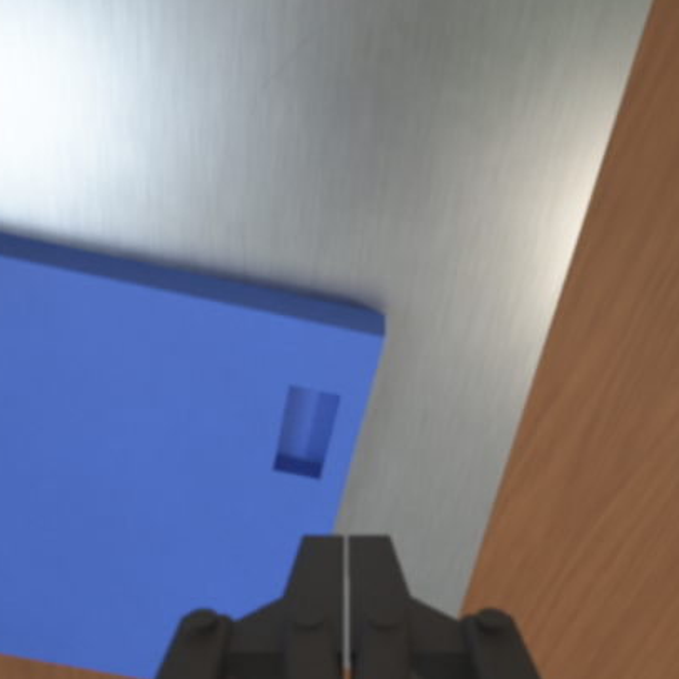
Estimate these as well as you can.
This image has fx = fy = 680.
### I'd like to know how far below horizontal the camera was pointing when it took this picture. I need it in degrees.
approx. 63 deg

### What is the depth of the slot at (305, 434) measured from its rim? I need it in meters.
approx. 0.010 metres

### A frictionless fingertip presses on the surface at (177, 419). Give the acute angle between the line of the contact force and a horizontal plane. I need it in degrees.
approx. 90 deg

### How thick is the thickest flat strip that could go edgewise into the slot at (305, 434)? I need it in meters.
approx. 0.019 metres

